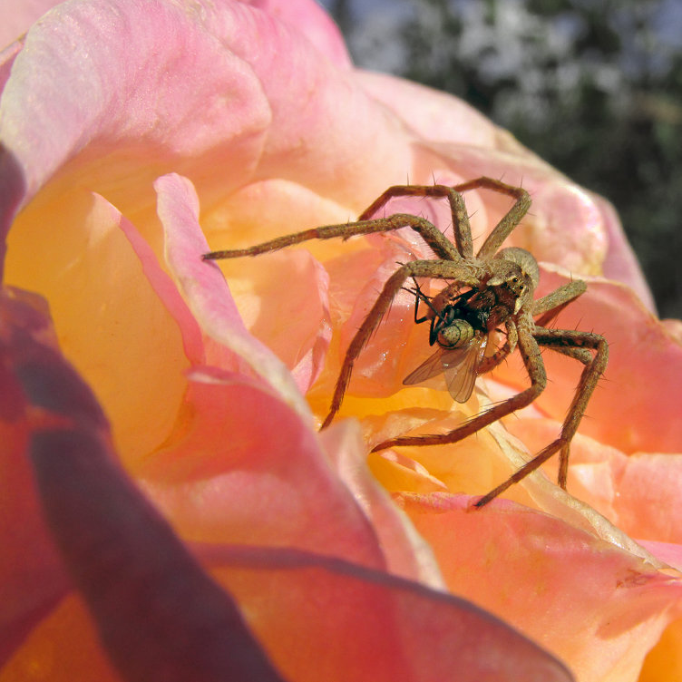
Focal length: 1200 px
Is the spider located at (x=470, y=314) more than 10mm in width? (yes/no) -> Yes.
